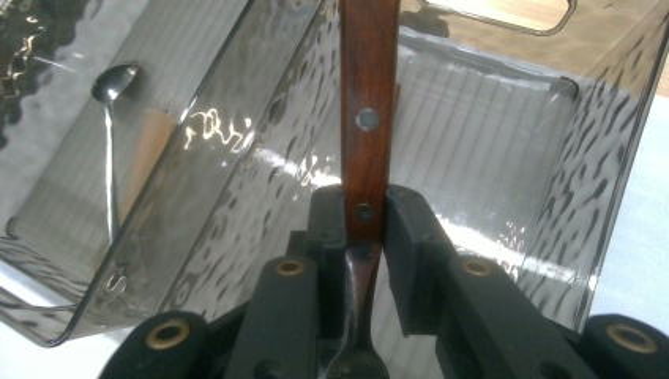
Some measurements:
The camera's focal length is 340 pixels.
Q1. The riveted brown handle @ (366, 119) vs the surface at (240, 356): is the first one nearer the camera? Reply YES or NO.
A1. NO

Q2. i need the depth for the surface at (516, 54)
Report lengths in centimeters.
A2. It's 22.2 cm away.

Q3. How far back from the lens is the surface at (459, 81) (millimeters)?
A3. Roughly 234 mm from the viewpoint.

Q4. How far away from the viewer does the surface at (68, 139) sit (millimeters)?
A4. Roughly 264 mm from the viewpoint.

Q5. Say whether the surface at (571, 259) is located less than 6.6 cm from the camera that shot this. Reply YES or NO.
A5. NO

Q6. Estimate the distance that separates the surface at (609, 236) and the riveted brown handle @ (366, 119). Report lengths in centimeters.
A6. That's roughly 11.7 cm.

